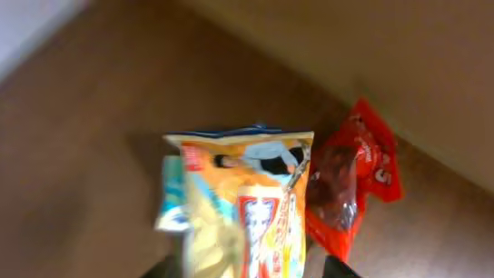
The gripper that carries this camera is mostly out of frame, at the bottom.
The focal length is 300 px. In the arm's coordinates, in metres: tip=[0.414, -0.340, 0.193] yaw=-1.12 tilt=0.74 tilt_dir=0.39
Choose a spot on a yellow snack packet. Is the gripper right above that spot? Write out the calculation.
Yellow snack packet: at (243, 226)
Going straight down, the gripper lands at: (240, 263)
Error right in the picture ≈ 0.001 m
Error up in the picture ≈ 0.027 m
Picture right, in the arm's axes = (cos(yaw), sin(yaw)) = (cos(-1.12), sin(-1.12)) = (0.436, -0.900)
Picture up, in the arm's axes = (-sin(yaw), cos(yaw)) = (0.900, 0.436)
Move = error right × picture right + error up × picture up = 0.001 × (0.436, -0.900) + 0.027 × (0.900, 0.436) = (0.025, 0.011) m
Goal = tip + move = (0.414, -0.340) + (0.025, 0.011) = (0.439, -0.329) m
Distance to move = √(0.025² + 0.011²) = 0.027 m
Lined up (within 0.02 m)? 0.027 ≥ 0.02, so no
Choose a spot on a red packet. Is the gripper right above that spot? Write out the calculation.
Red packet: at (352, 182)
Going straight down, the gripper lands at: (240, 263)
Error right in the picture ≈ 0.106 m
Error up in the picture ≈ 0.073 m
Picture right, in the arm's axes = (cos(yaw), sin(yaw)) = (cos(-1.12), sin(-1.12)) = (0.436, -0.900)
Picture up, in the arm's axes = (-sin(yaw), cos(yaw)) = (0.900, 0.436)
Move = error right × picture right + error up × picture up = 0.106 × (0.436, -0.900) + 0.073 × (0.900, 0.436) = (0.112, -0.064) m
Goal = tip + move = (0.414, -0.340) + (0.112, -0.064) = (0.526, -0.404) m
Distance to move = √(0.112² + (-0.064)²) = 0.129 m
Lined up (within 0.02 m)? 0.129 ≥ 0.02, so no
